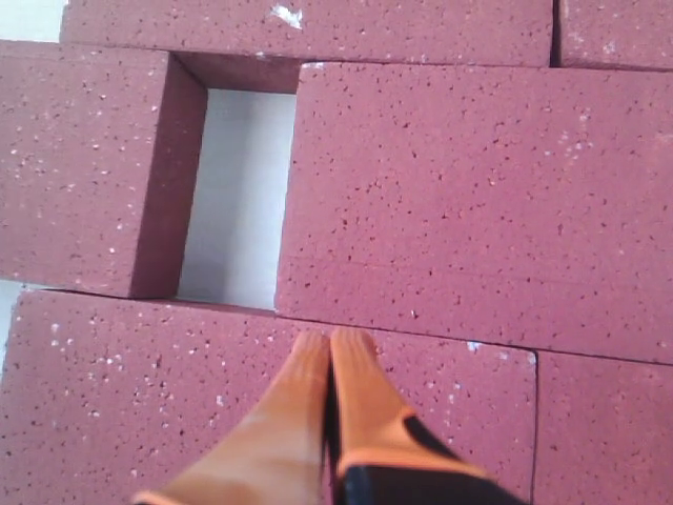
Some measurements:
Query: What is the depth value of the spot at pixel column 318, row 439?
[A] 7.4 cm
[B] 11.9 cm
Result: [A] 7.4 cm
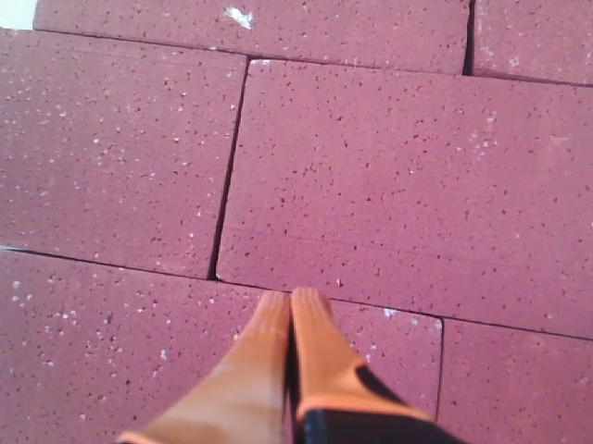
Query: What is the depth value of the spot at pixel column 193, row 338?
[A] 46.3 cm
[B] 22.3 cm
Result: [B] 22.3 cm
